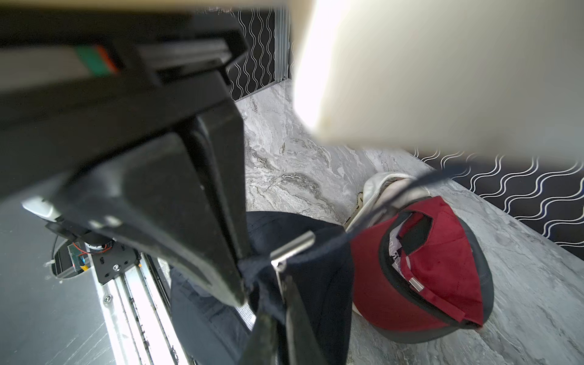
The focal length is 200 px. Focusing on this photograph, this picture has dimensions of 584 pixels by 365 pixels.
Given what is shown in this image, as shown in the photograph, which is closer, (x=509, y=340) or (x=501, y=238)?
(x=509, y=340)

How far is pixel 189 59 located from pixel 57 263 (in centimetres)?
56.8

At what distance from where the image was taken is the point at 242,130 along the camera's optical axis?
0.256ft

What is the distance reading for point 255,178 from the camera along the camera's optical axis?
56.5 centimetres

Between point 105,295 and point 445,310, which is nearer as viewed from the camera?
point 445,310

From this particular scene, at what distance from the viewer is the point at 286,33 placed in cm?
81.0

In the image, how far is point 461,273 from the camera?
1.158ft

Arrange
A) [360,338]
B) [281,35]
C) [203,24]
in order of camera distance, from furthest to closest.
1. [281,35]
2. [360,338]
3. [203,24]

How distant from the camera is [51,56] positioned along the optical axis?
0.04 m

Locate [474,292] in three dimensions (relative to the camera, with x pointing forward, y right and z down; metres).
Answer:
(0.339, 0.319, 0.177)

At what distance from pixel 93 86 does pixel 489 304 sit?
0.51 metres

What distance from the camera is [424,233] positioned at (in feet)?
1.08

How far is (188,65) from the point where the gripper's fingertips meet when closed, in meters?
0.09

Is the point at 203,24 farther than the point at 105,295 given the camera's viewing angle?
No

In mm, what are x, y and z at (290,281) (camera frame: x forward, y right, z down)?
(89, 3, 42)

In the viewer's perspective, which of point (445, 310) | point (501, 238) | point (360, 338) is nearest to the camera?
point (445, 310)

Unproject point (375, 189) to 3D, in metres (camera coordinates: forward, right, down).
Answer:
(0.411, 0.187, 0.021)

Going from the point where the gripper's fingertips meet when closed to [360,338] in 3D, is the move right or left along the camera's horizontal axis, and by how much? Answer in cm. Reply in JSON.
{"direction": "right", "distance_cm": 13.7}

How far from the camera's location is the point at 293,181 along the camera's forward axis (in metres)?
0.56

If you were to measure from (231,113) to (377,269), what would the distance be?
1.276 feet

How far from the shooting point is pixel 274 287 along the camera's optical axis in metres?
0.09

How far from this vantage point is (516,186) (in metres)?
0.50

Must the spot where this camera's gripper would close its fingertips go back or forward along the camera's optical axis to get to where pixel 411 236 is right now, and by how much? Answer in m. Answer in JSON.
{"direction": "forward", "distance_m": 0.256}

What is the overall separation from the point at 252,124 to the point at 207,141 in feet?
2.18

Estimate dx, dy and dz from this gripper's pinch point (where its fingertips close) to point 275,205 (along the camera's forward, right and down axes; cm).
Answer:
(42.2, -1.9, 1.2)

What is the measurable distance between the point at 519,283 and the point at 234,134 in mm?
664

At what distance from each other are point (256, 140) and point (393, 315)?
0.53 metres
